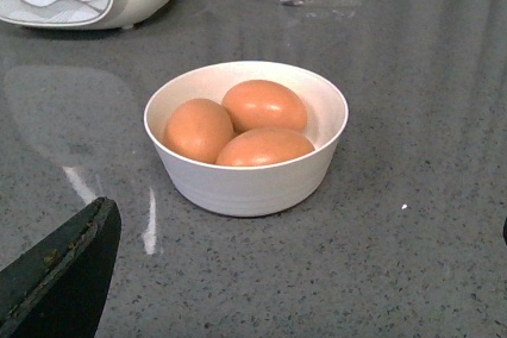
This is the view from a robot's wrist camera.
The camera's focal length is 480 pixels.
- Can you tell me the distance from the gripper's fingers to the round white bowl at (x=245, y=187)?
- 0.141m.
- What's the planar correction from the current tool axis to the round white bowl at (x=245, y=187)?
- 0.018m to the left, 0.086m down.
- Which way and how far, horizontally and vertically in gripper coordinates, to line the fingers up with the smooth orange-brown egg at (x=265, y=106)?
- 0.008m to the left, 0.080m down.
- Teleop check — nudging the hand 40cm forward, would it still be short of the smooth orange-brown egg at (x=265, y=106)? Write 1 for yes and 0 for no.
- 0
